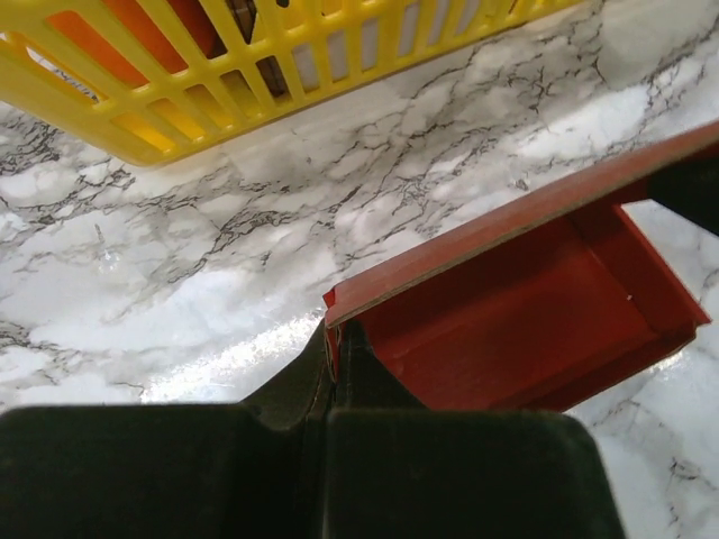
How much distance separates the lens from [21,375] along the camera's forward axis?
8.10 inches

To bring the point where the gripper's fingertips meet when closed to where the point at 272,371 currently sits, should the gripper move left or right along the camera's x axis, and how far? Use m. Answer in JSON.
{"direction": "left", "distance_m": 0.036}

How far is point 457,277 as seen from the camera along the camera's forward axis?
202mm

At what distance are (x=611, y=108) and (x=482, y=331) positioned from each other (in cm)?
13.8

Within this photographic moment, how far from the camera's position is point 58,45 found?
0.394 feet

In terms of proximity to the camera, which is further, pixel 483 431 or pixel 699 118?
pixel 699 118

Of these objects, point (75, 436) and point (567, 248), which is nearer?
point (75, 436)

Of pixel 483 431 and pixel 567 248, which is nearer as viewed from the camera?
pixel 483 431

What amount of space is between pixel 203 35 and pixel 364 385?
5.58 inches

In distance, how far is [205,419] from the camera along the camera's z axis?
0.110 ft

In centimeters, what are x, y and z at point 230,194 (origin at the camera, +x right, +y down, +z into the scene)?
(-6.6, -4.0, 21.9)

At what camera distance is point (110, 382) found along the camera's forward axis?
8.08 inches

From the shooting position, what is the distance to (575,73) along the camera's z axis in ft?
0.751

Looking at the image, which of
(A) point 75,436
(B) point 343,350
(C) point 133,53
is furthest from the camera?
(C) point 133,53

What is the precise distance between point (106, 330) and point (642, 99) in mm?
294

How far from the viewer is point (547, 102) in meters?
0.226

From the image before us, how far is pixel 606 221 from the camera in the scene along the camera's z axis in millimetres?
192

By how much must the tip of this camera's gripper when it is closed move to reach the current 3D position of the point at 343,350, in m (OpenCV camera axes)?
(0.001, 0.001, -0.036)

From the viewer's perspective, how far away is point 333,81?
0.205m

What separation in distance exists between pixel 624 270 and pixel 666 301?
0.071 ft

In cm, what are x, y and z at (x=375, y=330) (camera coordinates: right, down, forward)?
(0.6, 2.5, 19.9)

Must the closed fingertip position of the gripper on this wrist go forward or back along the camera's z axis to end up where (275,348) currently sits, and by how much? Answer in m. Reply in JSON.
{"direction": "forward", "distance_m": 0.058}

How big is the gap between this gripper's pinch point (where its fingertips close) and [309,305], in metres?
0.064

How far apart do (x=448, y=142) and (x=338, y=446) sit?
21.2cm

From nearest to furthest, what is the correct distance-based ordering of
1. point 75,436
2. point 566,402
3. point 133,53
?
point 75,436
point 133,53
point 566,402

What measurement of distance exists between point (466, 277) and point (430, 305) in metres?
0.021

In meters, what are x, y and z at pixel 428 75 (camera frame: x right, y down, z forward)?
(0.035, -0.104, 0.229)
